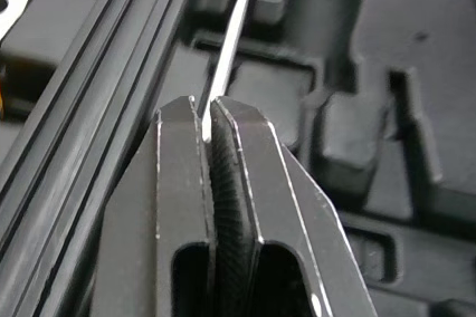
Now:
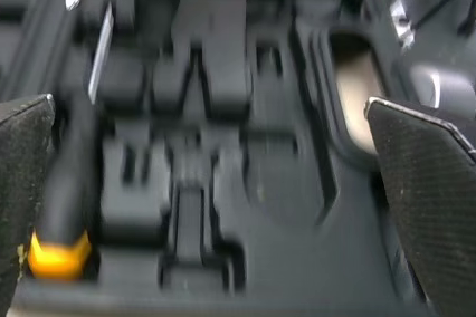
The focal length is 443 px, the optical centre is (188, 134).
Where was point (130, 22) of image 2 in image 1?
[274, 19]
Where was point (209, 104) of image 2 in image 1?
[426, 196]
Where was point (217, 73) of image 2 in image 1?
[441, 136]
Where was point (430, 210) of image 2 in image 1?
on the gripper
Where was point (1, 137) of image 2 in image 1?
on the gripper
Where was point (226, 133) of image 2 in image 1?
[447, 257]
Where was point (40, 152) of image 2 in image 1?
on the gripper
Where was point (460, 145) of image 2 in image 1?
on the gripper
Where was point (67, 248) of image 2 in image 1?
out of view
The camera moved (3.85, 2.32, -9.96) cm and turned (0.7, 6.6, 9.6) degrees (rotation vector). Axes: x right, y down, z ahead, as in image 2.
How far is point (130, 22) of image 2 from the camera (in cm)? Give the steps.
Same point in image 1: (274, 19)
Lens distortion: small
Corrected for the turn = (274, 19) rotated by (-0.7, -6.6, -9.6) degrees = (203, 18)
Disparity in x = 203 − 130 = 73 px
Pixels from centre = 203 − 188 = 15 px
Depth = (focal length × move right − pixels from centre × move ahead) ÷ disparity = (443 × 3.85 − 15 × (-9.96)) ÷ 73 = (1705.55 − (-149.4)) ÷ 73 = 1854.95 ÷ 73 = 25.4 cm
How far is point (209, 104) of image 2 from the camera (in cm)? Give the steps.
Same point in image 1: (426, 196)
Lens distortion: small
Corrected for the turn = (426, 196) rotated by (-0.7, -6.6, -9.6) degrees = (371, 164)
Disparity in x = 371 − 209 = 162 px
Pixels from centre = 371 − 188 = 183 px
Depth = (focal length × move right − pixels from centre × move ahead) ÷ disparity = (443 × 3.85 − 183 × (-9.96)) ÷ 162 = (1705.55 − (-1822.68)) ÷ 162 = 3528.23 ÷ 162 = 21.8 cm
